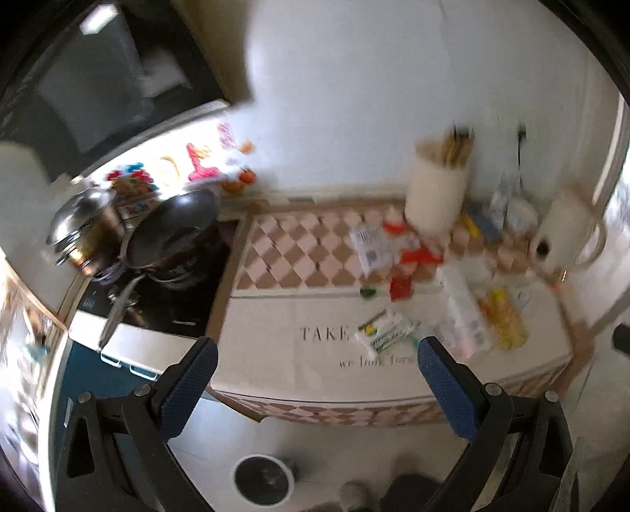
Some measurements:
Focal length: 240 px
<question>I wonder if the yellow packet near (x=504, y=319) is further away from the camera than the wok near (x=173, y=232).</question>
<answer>nope</answer>
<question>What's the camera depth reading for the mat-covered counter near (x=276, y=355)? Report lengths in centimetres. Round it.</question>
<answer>about 41 centimeters</answer>
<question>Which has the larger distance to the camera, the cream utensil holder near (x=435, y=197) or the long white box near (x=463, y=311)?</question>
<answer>the cream utensil holder</answer>
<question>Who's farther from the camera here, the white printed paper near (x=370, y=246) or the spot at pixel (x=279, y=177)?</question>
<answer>the spot at pixel (x=279, y=177)</answer>
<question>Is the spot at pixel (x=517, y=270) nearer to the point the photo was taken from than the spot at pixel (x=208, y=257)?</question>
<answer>yep</answer>
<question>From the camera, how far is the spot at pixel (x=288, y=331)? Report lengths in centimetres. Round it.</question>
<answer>about 43 centimeters</answer>
